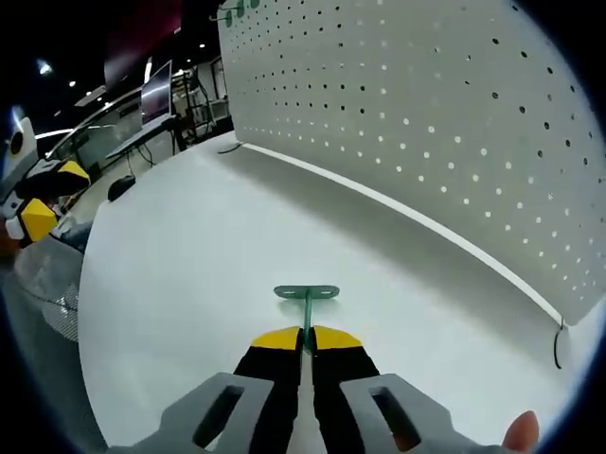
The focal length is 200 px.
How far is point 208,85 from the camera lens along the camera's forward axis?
427.7cm

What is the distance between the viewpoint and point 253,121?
33.2 cm

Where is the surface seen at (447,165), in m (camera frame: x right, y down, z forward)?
(0.127, -0.061, 0.140)

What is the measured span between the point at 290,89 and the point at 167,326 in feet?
1.014

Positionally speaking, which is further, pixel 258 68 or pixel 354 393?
pixel 258 68

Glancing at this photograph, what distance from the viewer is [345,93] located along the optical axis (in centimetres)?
17.4

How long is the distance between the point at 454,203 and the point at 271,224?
188 millimetres

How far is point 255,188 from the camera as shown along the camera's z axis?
26.5 centimetres

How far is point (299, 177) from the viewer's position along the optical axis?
0.277 meters

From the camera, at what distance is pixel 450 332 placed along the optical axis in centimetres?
10.7

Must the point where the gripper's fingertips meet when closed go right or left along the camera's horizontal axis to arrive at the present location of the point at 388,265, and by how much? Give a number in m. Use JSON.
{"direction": "right", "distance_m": 0.059}

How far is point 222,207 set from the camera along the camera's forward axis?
23.8 cm

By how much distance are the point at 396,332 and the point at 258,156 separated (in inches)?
14.00

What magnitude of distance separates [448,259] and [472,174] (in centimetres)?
8.3

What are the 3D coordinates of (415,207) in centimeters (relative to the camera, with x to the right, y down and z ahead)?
(11.7, -2.8, 19.2)

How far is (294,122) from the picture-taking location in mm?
258

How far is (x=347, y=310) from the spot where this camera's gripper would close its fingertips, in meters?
0.019

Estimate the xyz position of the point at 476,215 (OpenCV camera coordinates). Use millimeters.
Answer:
(160, -17, 137)

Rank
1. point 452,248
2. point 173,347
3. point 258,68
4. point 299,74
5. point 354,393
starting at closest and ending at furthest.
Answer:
point 354,393 < point 173,347 < point 452,248 < point 299,74 < point 258,68

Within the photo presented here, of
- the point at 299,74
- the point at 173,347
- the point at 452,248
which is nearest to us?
the point at 173,347

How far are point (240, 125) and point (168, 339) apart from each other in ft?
1.357

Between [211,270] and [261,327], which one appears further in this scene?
[211,270]

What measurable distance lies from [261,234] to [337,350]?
0.475 ft

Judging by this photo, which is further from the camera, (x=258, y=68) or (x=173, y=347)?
(x=258, y=68)

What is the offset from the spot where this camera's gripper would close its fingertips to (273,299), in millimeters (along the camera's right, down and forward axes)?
(-36, -6, 17)

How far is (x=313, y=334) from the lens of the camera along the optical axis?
9.3 centimetres

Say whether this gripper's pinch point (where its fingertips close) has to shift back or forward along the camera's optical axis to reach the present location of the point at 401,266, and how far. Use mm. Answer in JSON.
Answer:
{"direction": "forward", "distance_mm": 29}
